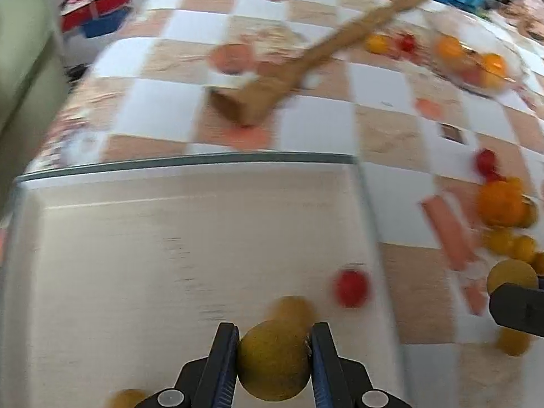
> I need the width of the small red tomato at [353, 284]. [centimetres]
Something like 1.9 cm.
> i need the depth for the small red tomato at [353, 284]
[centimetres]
Depth: 18.7 cm.
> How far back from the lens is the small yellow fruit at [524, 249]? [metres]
Looks like 0.217 m.
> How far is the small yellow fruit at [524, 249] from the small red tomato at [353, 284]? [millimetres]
Close to 153 mm.
